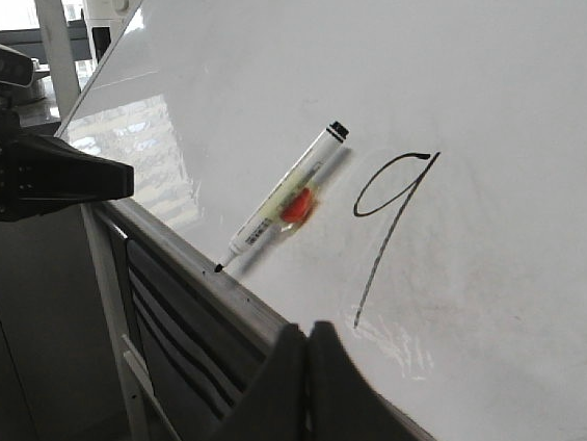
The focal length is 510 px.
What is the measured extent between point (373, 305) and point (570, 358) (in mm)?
107

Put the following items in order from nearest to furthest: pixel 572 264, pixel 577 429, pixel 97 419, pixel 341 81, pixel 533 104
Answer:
pixel 577 429
pixel 572 264
pixel 533 104
pixel 341 81
pixel 97 419

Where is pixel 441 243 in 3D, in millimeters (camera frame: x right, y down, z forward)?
(82, 13, 281)

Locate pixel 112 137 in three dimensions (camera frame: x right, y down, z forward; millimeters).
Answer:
(-235, -108, 671)

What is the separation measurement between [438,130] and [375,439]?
270 mm

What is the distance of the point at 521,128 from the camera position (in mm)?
275

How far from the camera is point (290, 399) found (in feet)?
0.26

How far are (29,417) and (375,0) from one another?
47.51 inches

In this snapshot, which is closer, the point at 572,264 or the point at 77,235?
the point at 572,264

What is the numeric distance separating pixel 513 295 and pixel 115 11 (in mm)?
1192

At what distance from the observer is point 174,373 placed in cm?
67.3

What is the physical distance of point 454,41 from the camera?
33.3cm

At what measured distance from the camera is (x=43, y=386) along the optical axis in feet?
3.88

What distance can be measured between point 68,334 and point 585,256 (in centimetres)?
116.9

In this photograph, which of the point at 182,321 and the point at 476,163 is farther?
the point at 182,321

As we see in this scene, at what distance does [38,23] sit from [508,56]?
67.9 cm

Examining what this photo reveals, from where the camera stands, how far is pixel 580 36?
0.895ft

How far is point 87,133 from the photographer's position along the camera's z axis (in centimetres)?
73.9

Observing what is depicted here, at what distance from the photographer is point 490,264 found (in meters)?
0.26

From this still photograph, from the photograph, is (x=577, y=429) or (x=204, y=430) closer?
(x=577, y=429)

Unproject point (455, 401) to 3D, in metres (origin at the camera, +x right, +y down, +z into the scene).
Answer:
(0.077, 0.086, 0.241)

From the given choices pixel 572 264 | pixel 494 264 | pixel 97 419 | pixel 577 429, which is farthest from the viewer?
pixel 97 419

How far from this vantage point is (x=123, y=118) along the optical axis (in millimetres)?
674
